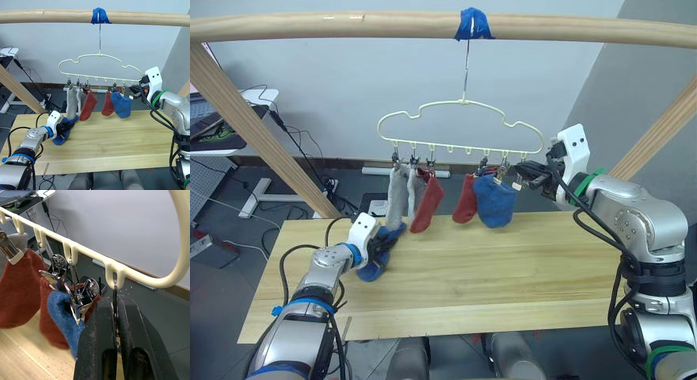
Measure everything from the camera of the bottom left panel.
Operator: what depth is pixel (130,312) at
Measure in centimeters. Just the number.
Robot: 7.5
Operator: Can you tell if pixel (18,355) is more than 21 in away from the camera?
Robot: No.
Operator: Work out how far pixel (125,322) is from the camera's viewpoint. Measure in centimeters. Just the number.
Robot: 7.1
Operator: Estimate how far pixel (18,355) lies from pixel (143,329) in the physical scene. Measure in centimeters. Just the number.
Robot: 33.6
